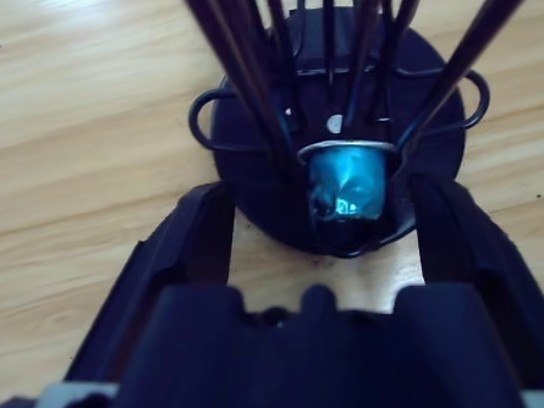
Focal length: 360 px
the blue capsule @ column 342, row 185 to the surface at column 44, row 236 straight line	140 mm
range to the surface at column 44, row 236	177 mm
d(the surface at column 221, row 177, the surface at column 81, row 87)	84 mm
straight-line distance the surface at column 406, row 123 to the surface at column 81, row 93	152 mm
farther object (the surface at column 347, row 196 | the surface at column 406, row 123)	the surface at column 406, row 123
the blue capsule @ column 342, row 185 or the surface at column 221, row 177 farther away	the surface at column 221, row 177
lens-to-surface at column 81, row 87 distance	184 mm
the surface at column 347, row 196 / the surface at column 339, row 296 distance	56 mm
